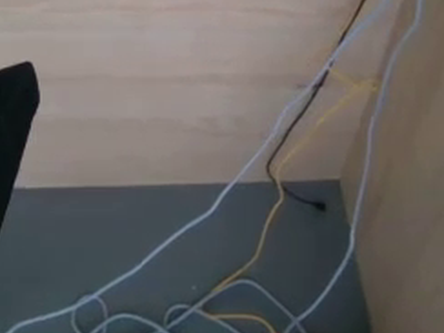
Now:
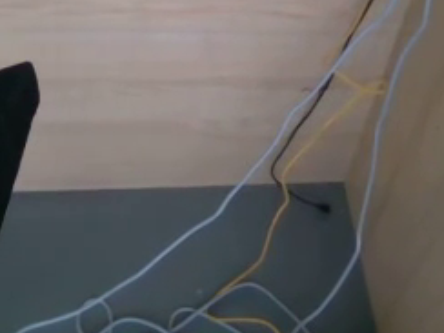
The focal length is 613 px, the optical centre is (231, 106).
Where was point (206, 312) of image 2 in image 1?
[201, 308]
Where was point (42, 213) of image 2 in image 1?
[39, 210]
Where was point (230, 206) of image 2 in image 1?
[223, 203]
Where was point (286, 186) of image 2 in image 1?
[281, 184]
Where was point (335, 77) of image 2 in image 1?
[329, 74]
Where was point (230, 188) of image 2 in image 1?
[223, 185]
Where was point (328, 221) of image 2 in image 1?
[323, 218]
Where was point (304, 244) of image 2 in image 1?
[299, 242]
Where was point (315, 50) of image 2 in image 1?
[309, 47]
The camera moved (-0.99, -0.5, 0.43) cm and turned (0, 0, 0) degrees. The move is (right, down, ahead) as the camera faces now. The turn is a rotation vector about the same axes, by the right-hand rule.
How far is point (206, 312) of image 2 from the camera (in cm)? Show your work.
Match in image 1: (201, 308)
Lens distortion: small
Without the rotation = (201, 308) rotated by (0, 0, 0) degrees = (201, 308)
Parallax in x = 201 - 206 = -5 px, too small to triangulate
Estimated depth: about 110.5 cm
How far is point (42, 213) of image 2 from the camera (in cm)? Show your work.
Match in image 1: (39, 210)
Lens distortion: small
Without the rotation = (39, 210) rotated by (0, 0, 0) degrees = (39, 210)
Parallax in x = 39 - 42 = -3 px, too small to triangulate
Estimated depth: about 120.6 cm
